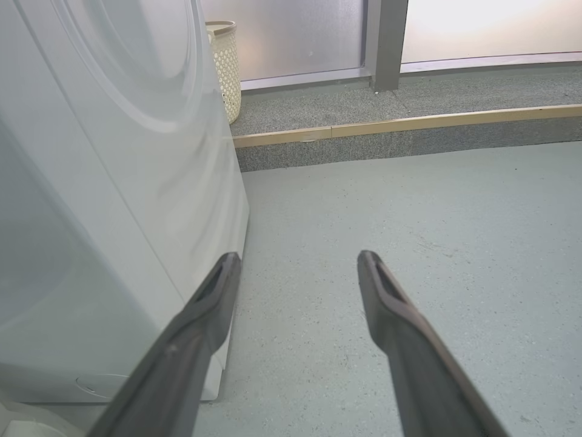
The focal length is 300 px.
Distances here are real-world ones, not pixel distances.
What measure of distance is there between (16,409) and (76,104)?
1.170 feet

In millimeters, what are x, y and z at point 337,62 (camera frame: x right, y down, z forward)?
(168, -570, 1079)

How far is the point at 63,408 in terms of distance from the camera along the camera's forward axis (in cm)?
42.3

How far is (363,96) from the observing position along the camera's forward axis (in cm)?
100.8

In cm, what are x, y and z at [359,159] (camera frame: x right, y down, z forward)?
(21.5, -18.7, 93.6)

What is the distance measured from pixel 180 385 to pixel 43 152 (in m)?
0.178

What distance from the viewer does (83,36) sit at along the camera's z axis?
0.685 ft

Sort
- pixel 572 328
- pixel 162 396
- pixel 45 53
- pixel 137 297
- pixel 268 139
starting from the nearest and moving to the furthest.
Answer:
pixel 162 396 → pixel 45 53 → pixel 137 297 → pixel 572 328 → pixel 268 139

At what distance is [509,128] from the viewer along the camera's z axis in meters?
0.871

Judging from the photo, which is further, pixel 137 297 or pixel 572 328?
pixel 572 328

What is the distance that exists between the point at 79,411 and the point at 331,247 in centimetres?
51.3

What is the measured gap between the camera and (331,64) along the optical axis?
1084 mm

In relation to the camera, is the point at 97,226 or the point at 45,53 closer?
the point at 45,53

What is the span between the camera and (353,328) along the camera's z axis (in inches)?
20.61

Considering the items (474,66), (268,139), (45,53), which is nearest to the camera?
(45,53)

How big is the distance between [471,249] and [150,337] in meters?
0.625

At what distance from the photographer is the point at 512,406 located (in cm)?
40.3

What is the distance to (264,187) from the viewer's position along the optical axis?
88.4 centimetres

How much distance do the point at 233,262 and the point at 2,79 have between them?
161mm

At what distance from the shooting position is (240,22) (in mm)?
990

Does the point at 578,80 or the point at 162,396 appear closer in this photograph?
the point at 162,396

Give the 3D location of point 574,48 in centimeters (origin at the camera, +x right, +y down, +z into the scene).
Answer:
(106.1, -63.8, 103.7)

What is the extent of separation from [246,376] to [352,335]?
0.187 m
